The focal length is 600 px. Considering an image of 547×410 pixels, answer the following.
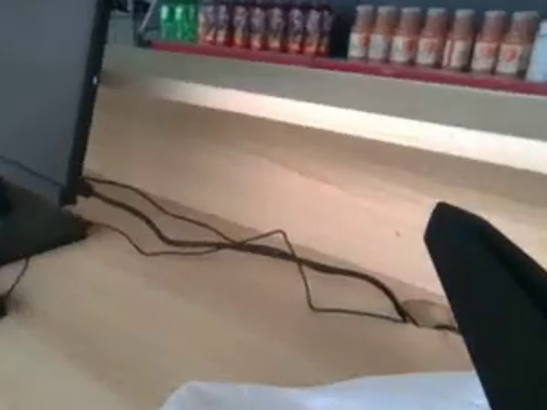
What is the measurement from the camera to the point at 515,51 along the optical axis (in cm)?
171.9

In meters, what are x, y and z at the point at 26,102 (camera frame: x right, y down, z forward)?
(-0.190, -0.080, 0.439)

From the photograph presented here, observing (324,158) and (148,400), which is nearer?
(148,400)

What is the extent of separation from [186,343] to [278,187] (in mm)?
211

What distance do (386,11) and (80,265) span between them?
5.145 ft

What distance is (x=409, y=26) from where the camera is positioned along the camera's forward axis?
6.021 feet

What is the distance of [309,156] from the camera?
538 millimetres

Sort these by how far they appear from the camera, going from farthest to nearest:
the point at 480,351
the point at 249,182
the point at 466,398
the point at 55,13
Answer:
the point at 249,182 > the point at 55,13 > the point at 466,398 > the point at 480,351

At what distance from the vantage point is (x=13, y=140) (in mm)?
453

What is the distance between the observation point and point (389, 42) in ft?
6.110

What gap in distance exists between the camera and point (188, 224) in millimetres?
601

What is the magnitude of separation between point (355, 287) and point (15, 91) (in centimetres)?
31.5

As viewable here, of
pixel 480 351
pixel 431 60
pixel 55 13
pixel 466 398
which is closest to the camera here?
pixel 480 351

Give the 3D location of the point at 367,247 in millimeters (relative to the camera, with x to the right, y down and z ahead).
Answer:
(78, 38, 531)

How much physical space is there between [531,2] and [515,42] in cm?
19.5

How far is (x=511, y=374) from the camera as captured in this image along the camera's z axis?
10.2cm

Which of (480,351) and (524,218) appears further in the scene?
(524,218)

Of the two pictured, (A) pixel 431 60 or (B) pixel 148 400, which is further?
(A) pixel 431 60

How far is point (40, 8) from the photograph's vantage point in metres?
0.424

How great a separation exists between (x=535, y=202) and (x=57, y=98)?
0.340 metres

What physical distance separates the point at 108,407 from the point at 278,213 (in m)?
0.286

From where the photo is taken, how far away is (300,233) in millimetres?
570

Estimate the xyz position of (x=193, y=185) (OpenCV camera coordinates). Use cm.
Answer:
(-8.7, -1.9, 63.7)
